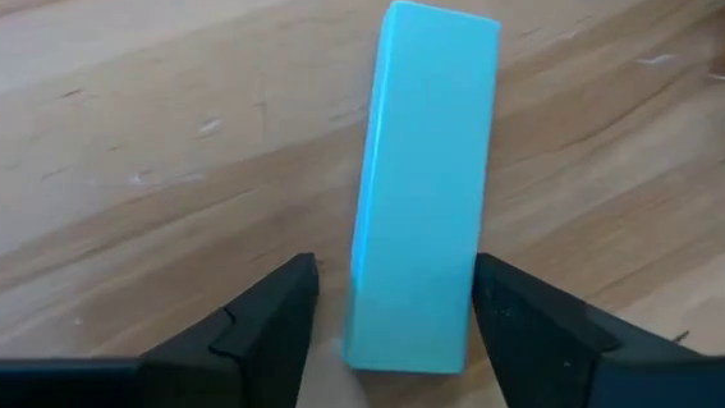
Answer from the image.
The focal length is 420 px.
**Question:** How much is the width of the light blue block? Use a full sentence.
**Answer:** The physical width of the light blue block comes out to 29 millimetres.

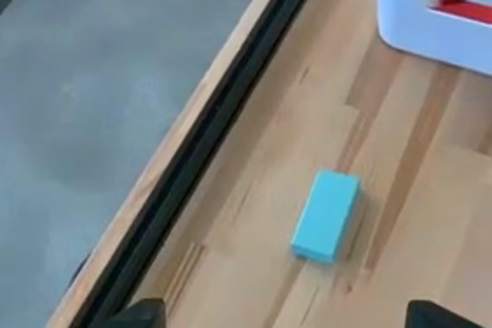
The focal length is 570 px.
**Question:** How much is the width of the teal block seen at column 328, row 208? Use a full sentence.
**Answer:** The physical width of the teal block seen at column 328, row 208 comes out to 30 millimetres.

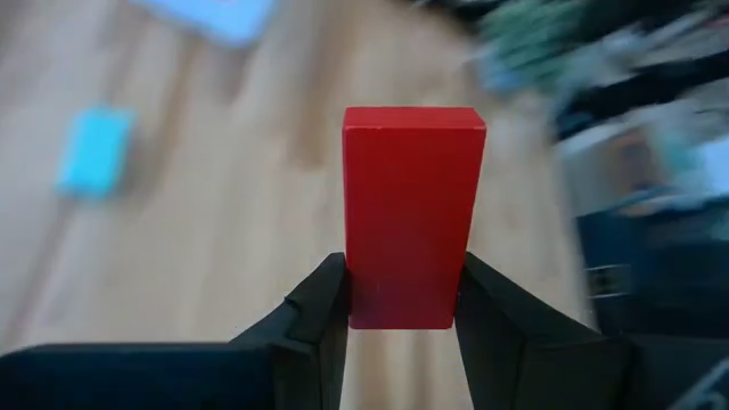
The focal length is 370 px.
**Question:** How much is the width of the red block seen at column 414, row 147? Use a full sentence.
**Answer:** The physical width of the red block seen at column 414, row 147 comes out to 30 millimetres.

